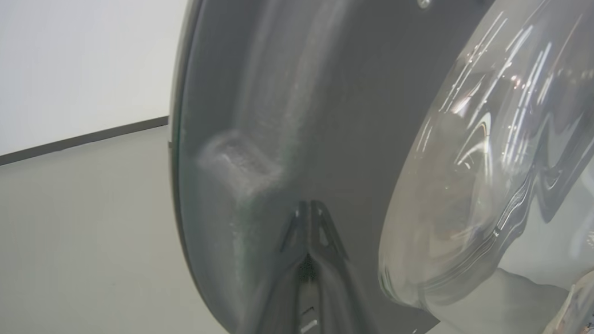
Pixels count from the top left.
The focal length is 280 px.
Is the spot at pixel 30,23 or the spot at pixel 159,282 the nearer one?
the spot at pixel 159,282

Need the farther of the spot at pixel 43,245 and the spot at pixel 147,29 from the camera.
the spot at pixel 147,29

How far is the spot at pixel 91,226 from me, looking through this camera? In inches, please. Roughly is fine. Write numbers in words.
thirty-two inches

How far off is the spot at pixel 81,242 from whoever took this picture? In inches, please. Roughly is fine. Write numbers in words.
thirty inches

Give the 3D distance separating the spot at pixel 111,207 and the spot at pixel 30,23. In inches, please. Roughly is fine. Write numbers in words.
twenty-four inches

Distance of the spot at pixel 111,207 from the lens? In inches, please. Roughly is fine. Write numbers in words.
thirty-four inches

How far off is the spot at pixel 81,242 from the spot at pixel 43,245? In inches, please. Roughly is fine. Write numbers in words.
four inches

